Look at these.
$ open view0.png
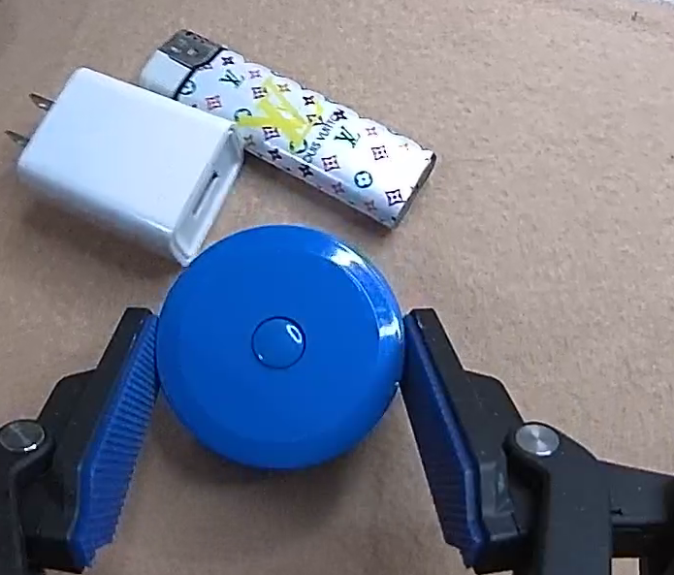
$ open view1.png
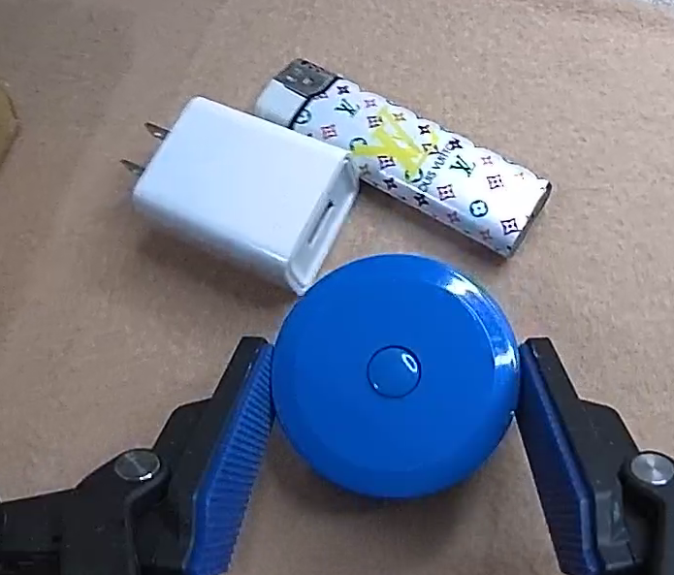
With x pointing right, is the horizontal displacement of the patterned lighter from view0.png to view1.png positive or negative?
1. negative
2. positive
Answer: 2
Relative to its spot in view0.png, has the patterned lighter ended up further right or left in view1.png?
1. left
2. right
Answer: 2
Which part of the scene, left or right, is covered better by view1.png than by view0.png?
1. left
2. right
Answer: 1
